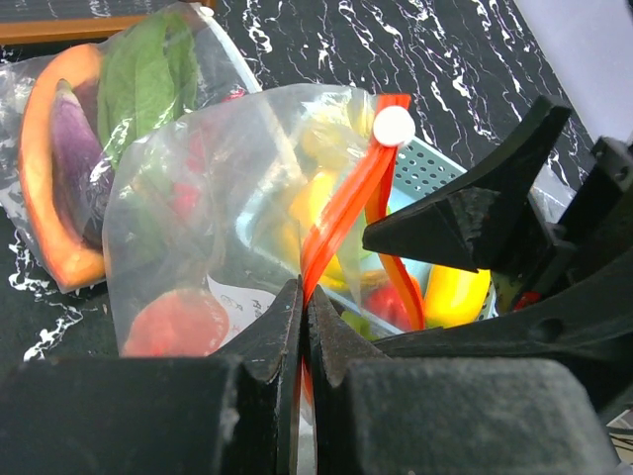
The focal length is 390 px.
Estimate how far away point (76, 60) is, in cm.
37.6
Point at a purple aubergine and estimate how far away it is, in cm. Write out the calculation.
Location: (82, 173)
Edge pixels: (53, 165), (109, 163)
Apparent span = √((109 − 53)² + (165 − 163)²) = 56 px
Physical span ≈ 4.6 cm
Depth = focal length × physical span / apparent span = 390 × 4.6 / 56 = 32.0 cm
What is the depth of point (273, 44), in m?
0.512
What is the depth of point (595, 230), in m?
0.151
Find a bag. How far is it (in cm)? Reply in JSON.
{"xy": [75, 106], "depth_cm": 34.5}
